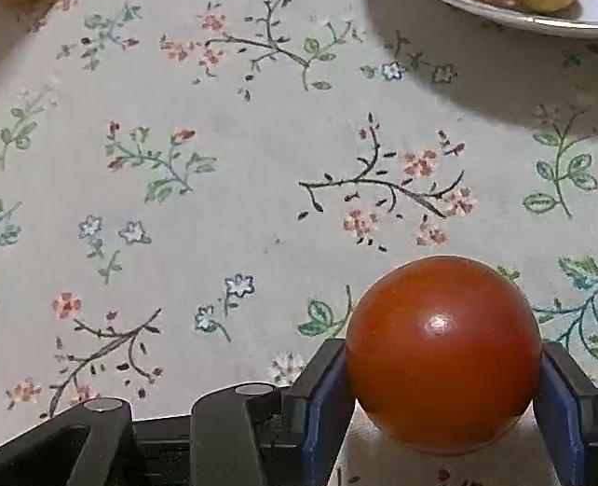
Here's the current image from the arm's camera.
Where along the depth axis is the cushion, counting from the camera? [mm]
not in view
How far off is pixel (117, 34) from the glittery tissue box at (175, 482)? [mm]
glittery tissue box not found
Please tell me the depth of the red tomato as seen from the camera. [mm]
129 millimeters
